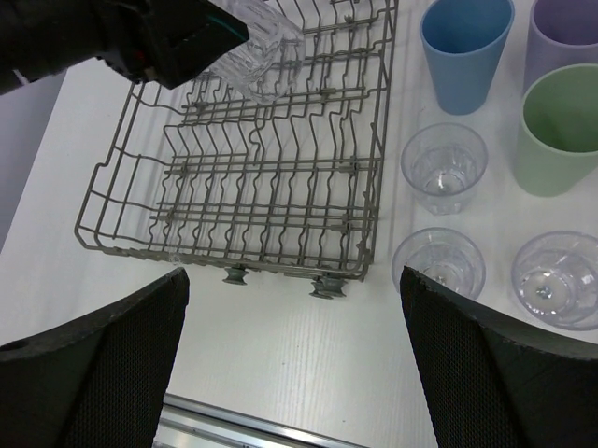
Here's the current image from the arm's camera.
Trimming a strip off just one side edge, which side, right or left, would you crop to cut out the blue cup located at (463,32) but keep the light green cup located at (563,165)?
left
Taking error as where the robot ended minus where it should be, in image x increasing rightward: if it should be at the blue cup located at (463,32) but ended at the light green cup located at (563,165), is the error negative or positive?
positive
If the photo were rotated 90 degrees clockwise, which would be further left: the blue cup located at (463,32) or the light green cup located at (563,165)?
the light green cup
